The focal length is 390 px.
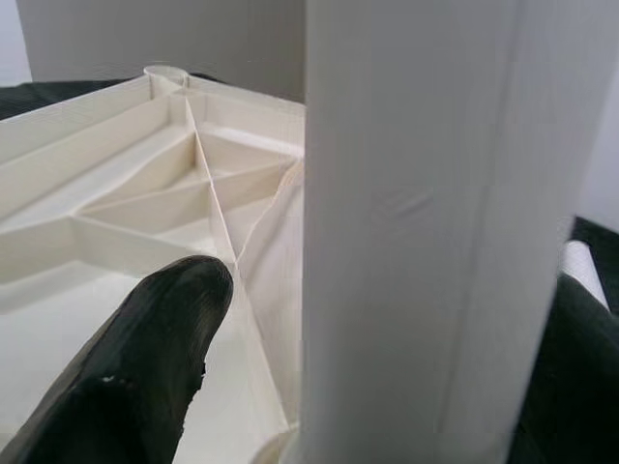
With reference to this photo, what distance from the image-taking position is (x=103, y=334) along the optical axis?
0.06 m

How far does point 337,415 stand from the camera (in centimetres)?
6.7

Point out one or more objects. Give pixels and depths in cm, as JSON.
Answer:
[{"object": "leg", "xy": [417, 243], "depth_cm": 5.4}]

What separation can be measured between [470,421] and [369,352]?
0.064 ft

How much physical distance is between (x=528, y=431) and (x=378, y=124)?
0.190 ft

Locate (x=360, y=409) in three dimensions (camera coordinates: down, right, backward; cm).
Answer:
(2.9, 0.8, -6.3)

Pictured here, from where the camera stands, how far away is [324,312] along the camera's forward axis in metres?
0.06

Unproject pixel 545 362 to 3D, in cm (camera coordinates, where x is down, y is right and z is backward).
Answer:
(2.3, 4.0, -6.6)

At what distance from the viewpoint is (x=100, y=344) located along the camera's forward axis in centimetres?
6.2

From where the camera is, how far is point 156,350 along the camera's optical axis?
64 mm

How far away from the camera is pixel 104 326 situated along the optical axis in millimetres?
67

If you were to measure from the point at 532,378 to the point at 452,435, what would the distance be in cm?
1.8

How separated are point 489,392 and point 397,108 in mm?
45

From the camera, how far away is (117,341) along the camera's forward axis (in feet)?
0.20

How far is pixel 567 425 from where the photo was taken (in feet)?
0.20
